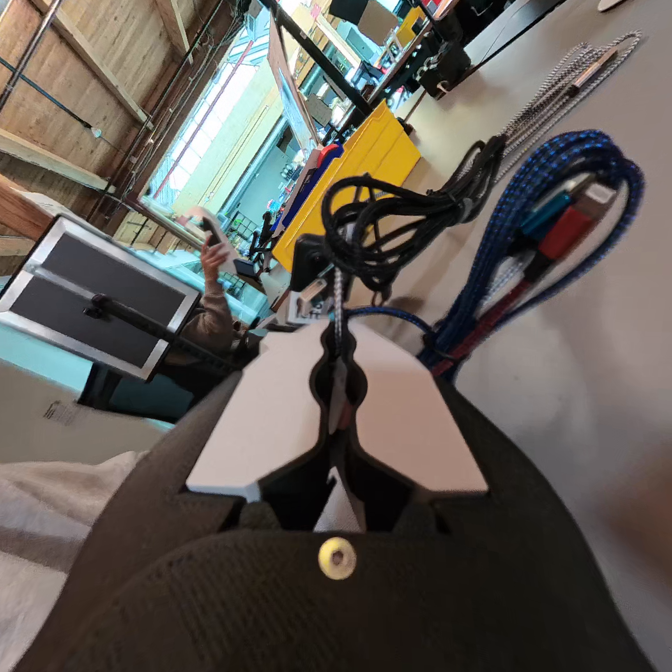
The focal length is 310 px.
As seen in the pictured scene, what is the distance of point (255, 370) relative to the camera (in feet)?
0.32

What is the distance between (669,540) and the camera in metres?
0.09

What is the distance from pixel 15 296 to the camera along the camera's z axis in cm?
64.1

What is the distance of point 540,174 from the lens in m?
0.10

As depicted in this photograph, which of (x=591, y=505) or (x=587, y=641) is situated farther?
(x=591, y=505)

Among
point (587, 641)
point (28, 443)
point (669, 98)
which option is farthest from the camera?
point (28, 443)

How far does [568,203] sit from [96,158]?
6649mm

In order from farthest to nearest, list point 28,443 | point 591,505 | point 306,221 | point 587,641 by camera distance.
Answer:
point 28,443 > point 306,221 > point 591,505 > point 587,641

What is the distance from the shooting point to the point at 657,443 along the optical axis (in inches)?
4.27

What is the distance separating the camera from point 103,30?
369.6 cm

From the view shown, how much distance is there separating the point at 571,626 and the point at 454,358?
97mm

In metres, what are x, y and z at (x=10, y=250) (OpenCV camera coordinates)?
(-4.105, -1.074, 4.039)

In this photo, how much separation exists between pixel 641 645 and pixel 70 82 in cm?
560.3

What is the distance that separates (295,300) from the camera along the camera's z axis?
28.9 cm

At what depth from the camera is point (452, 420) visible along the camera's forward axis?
8.1cm

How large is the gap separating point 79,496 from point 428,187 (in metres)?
0.53

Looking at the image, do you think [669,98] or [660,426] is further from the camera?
[669,98]

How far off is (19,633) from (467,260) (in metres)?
0.40

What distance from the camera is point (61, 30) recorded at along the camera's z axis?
313.4 cm

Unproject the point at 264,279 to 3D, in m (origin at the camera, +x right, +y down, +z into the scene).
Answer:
(-0.347, -0.270, 1.527)

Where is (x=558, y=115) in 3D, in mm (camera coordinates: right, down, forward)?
(190, -188, 269)

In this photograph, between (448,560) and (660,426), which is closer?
(448,560)

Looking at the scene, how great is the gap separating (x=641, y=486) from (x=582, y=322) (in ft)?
0.26
